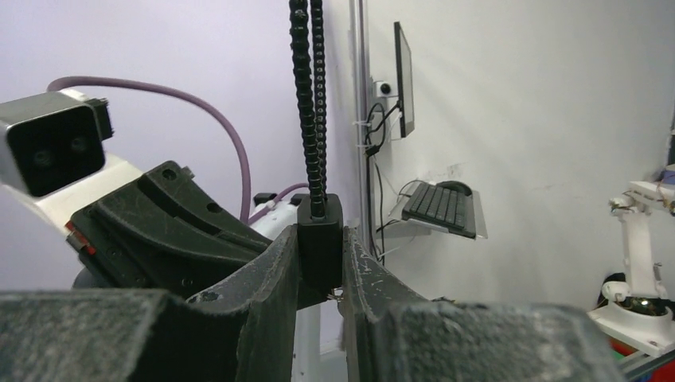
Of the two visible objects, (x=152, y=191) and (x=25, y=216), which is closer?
(x=152, y=191)

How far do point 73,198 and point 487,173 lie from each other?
50.49 inches

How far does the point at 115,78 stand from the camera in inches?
25.48

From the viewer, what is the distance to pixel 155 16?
661 mm

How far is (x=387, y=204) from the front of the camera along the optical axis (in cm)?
85.7

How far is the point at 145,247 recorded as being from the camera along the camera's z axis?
7.01 inches

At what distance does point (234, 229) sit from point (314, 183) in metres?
0.080

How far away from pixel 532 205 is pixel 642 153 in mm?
800

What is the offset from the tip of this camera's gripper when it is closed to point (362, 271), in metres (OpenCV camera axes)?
(0.013, 0.004, -0.056)

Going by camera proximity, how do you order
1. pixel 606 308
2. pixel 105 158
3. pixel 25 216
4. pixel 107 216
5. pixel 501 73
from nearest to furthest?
1. pixel 107 216
2. pixel 105 158
3. pixel 25 216
4. pixel 606 308
5. pixel 501 73

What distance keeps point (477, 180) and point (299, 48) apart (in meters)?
1.250

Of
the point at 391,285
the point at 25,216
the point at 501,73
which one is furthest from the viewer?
the point at 501,73

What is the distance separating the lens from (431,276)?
1192 mm

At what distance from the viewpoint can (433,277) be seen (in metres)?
1.196

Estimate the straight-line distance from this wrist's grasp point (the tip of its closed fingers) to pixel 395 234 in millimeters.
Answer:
751

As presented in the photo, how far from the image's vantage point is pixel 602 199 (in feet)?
5.246

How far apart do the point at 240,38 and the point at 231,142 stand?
0.729 ft

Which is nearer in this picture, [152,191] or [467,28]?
[152,191]

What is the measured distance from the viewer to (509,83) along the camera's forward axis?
122.5 centimetres

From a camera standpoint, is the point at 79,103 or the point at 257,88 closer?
the point at 79,103

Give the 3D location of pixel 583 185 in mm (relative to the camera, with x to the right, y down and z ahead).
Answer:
(1106, -37, 1522)

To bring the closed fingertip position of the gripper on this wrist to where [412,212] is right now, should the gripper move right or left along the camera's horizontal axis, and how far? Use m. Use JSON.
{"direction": "right", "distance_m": 0.158}

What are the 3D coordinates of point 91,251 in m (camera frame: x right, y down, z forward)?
(-0.124, 0.030, 0.171)

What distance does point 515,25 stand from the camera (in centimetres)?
119.1

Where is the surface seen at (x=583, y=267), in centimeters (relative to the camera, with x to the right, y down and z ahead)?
(118.2, 35.3, 162.5)

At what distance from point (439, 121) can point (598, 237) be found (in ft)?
3.793

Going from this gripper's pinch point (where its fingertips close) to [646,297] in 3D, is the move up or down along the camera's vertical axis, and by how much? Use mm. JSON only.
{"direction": "down", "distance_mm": 215}
